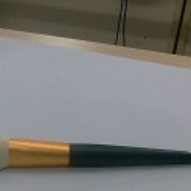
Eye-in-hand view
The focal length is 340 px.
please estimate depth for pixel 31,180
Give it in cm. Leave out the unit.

23.9

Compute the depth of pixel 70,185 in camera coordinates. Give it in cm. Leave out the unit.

24.0

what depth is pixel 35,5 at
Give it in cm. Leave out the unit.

163.6

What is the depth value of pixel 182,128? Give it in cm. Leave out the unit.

32.3

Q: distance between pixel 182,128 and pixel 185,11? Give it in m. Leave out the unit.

1.255

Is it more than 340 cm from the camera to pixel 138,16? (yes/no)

no

